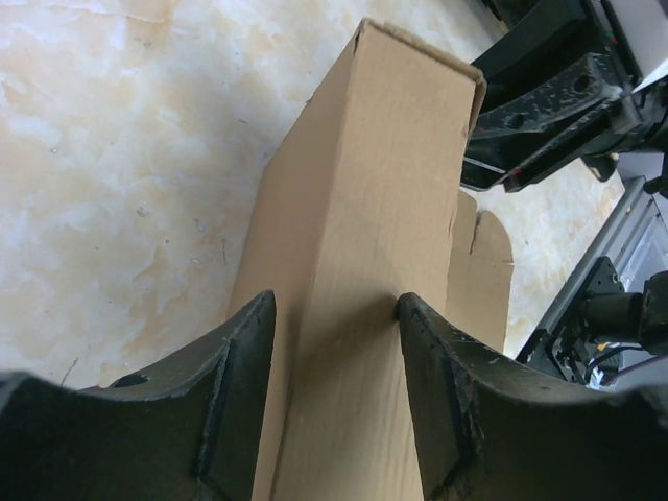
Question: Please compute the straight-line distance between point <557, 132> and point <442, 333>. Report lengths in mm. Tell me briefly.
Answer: About 165 mm, straight-line.

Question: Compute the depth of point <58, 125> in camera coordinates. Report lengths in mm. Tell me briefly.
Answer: It's roughly 254 mm from the lens.

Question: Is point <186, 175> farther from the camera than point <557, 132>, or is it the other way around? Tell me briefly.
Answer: Point <186, 175> lies farther out.

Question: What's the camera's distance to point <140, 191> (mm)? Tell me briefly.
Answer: It's roughly 275 mm from the lens.

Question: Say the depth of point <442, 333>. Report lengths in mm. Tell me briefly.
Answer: Close to 105 mm.

